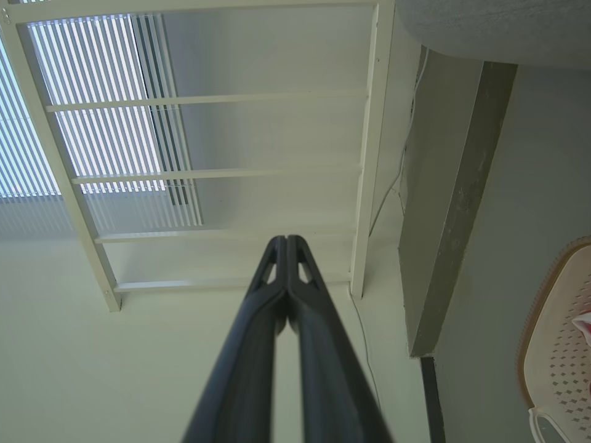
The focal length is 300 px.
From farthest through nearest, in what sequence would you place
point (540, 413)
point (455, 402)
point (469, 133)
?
point (455, 402) → point (469, 133) → point (540, 413)

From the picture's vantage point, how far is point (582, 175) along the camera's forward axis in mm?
498

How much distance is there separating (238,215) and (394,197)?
59.4 centimetres

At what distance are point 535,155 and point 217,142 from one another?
34.39 inches

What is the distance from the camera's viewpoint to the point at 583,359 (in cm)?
44.3

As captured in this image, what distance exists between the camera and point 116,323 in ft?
3.350

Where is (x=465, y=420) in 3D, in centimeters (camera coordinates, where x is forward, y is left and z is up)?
(85.7, -47.8, -56.3)

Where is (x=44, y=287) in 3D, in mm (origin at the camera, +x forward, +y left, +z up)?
(1048, 937, -249)

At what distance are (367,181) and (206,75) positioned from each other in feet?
1.941

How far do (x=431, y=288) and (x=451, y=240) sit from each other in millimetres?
169

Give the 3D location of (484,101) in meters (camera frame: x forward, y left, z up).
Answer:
(0.648, -0.398, 0.254)

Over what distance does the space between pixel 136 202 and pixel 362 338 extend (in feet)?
2.949

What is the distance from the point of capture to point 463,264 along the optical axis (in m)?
0.844

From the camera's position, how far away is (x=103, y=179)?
827mm

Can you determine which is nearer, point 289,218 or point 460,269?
point 460,269

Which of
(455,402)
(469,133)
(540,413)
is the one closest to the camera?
(540,413)

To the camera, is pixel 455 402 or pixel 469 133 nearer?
pixel 469 133

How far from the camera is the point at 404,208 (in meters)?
1.057

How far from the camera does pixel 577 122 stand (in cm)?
50.1

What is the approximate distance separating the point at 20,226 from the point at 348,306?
1.312 metres

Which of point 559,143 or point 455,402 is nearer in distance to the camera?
point 559,143

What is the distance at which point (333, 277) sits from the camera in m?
1.054

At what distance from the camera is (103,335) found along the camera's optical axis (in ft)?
3.301
